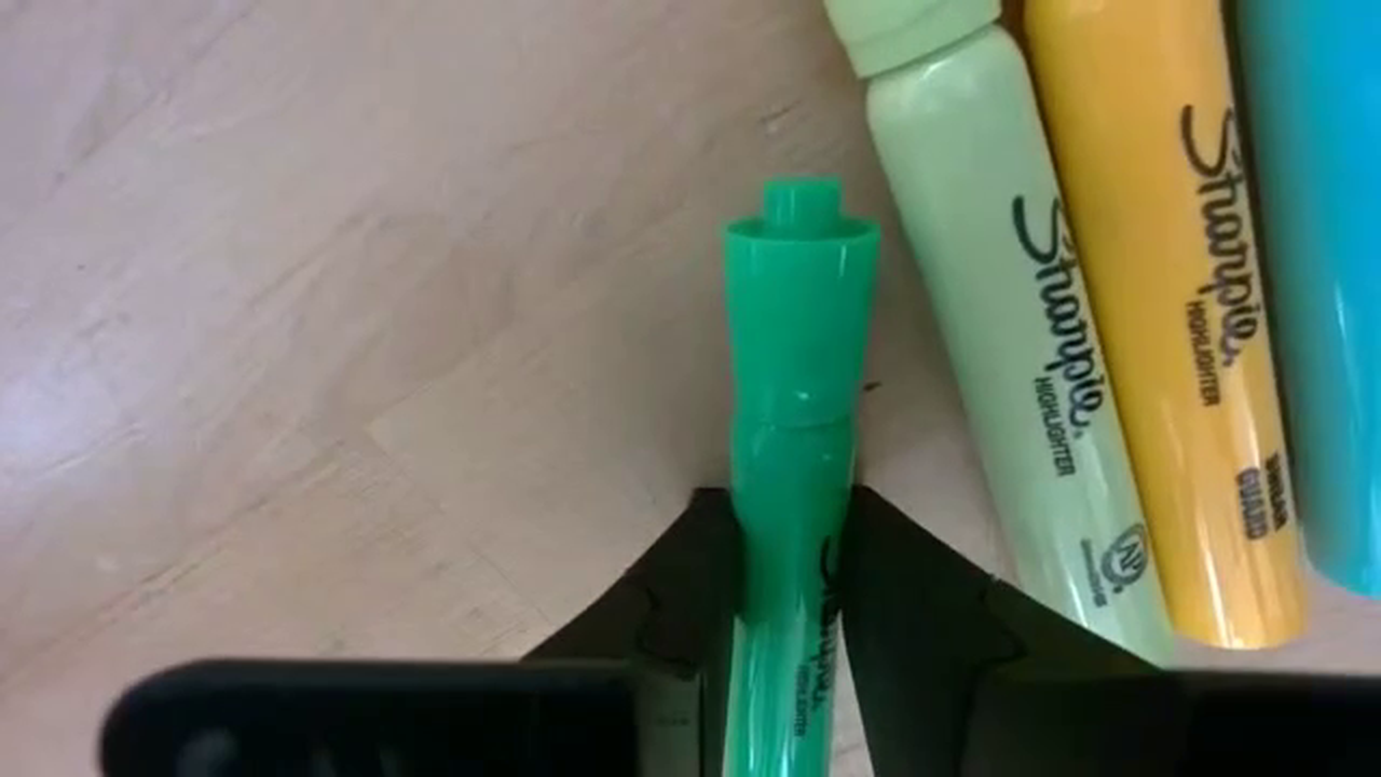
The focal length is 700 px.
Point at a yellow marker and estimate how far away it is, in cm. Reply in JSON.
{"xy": [1129, 55], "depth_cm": 6.9}
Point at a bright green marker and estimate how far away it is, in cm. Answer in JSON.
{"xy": [803, 251], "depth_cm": 7.4}
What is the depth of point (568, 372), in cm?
9.5
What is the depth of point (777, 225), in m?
0.077
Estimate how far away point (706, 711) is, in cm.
7.4
